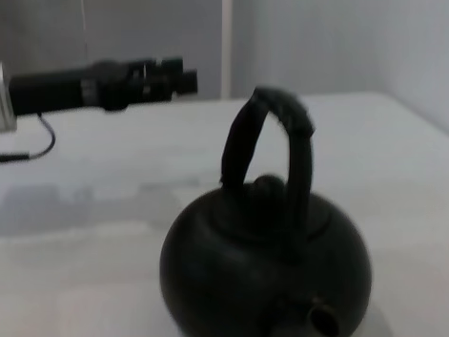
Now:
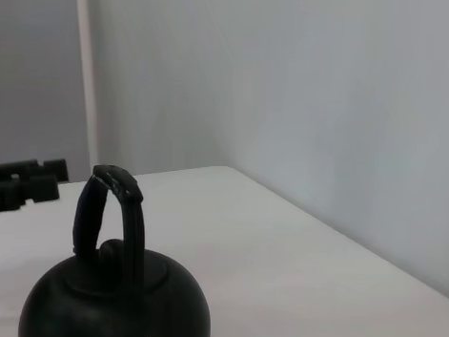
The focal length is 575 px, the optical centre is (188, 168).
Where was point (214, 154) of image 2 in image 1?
[365, 77]
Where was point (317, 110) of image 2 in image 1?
out of view
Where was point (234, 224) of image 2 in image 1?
[389, 162]
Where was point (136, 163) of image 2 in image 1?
[271, 80]
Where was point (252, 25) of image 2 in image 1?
out of view
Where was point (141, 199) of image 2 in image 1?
[311, 132]
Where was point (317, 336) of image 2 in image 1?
out of view
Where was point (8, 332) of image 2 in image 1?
[143, 253]
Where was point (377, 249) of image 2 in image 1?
out of view
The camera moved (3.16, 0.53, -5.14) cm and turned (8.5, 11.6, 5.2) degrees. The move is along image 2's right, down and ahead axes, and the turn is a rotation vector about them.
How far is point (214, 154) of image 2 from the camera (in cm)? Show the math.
Match in image 1: (365, 77)
Lens distortion: small
Corrected for the turn = (365, 77) rotated by (-8.5, -11.6, -5.2) degrees = (237, 155)
Disparity in x = 237 − 214 = 23 px
Pixels from centre = 237 − 188 = 49 px
Depth = (focal length × move right − pixels from centre × move ahead) / disparity = (575 × 3.16 − 49 × (-5.14)) / 23 = (1817 − (-251.86)) / 23 = 2068.86 / 23 = 90.0 cm
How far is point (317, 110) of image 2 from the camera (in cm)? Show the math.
Match in image 1: out of view, so can't triangulate
Depth ≈ 64.1 cm
